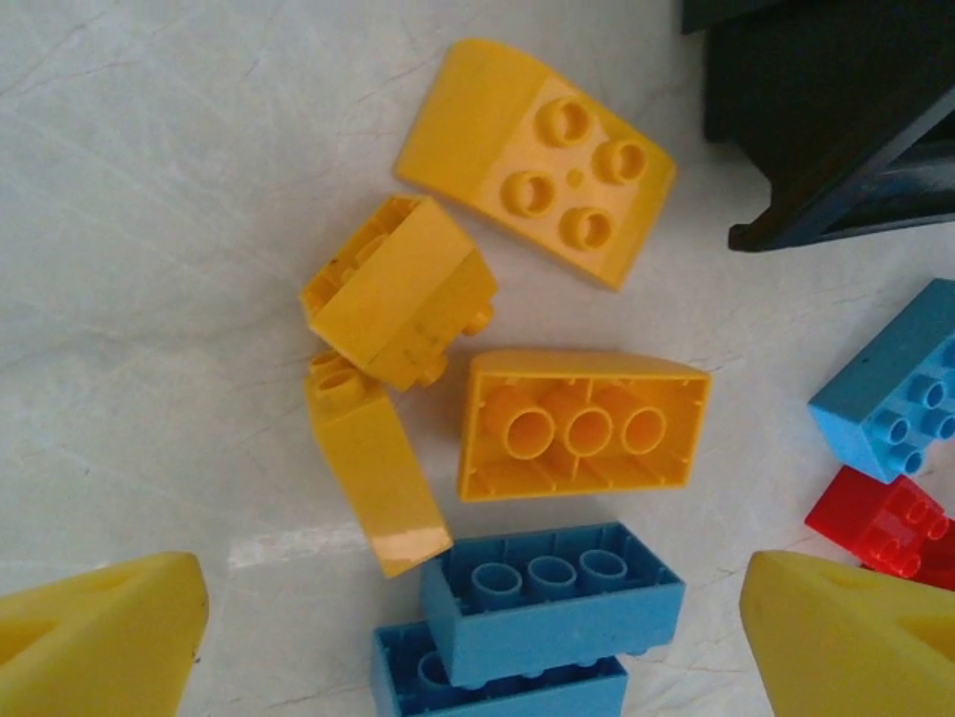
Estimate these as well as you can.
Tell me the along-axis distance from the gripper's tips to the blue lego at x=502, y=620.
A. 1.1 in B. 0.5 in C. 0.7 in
A
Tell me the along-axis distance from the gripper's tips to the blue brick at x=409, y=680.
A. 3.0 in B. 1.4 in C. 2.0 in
B
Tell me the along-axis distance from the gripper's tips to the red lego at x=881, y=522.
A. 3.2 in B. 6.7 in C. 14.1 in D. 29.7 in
A
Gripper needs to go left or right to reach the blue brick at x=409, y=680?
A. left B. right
A
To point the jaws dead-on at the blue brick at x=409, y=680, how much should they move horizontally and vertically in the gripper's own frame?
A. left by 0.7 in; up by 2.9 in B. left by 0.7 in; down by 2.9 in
B
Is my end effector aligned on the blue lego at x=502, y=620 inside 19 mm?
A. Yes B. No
B
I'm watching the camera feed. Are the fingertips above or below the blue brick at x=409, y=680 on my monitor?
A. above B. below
A
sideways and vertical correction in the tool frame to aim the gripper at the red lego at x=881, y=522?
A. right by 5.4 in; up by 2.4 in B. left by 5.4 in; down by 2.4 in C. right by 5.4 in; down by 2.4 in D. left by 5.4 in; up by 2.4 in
C
